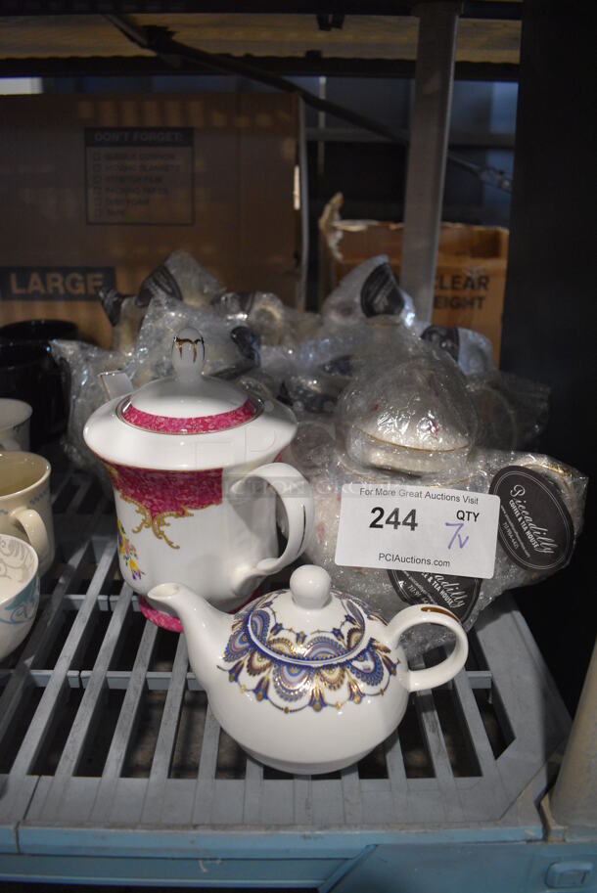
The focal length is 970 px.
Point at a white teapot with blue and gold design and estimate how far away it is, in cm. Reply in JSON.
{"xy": [306, 670], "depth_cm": 63.5}
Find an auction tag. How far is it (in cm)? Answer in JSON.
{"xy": [418, 529], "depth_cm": 75.1}
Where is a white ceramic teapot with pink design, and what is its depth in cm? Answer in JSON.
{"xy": [198, 481], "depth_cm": 70.1}
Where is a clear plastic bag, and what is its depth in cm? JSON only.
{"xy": [469, 477], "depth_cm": 79.7}
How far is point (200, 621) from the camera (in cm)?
67.0
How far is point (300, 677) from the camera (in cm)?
63.4
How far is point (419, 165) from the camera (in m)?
1.116
